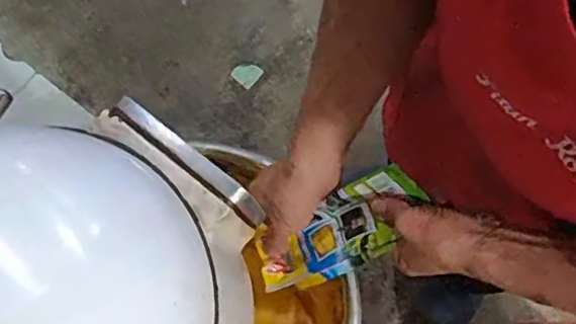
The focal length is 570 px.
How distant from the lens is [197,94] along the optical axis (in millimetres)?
1537

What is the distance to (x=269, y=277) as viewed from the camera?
652 mm

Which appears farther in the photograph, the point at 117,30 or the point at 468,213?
the point at 117,30

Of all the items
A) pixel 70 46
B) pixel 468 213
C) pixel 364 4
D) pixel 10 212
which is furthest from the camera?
pixel 70 46

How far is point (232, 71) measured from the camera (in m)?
1.540

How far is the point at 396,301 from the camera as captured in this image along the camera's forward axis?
1.388 m

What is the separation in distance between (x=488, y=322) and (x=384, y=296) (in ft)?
0.816

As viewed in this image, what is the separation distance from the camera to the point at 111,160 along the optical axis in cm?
31.9

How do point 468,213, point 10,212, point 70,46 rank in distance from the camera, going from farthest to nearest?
point 70,46 → point 468,213 → point 10,212

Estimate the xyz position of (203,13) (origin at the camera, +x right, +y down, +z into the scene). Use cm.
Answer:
(-23.3, -41.0, 158.2)

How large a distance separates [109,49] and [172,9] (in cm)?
20.5

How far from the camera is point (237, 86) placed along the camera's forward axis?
1543mm

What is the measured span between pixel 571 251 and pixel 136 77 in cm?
131.1

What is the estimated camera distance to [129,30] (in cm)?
157.8

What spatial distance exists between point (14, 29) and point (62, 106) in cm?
37.8

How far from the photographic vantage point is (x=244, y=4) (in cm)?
159.4

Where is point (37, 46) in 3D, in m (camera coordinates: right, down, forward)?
(-0.662, -0.306, 1.515)

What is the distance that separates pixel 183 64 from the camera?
1.559 m

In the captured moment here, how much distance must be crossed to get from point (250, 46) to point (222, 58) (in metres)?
0.081

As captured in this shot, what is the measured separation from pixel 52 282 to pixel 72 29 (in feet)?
4.791

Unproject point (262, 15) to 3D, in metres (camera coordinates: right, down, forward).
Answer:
(-0.071, -0.404, 1.581)

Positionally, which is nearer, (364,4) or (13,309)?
(13,309)

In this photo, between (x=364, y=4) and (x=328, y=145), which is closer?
(x=364, y=4)
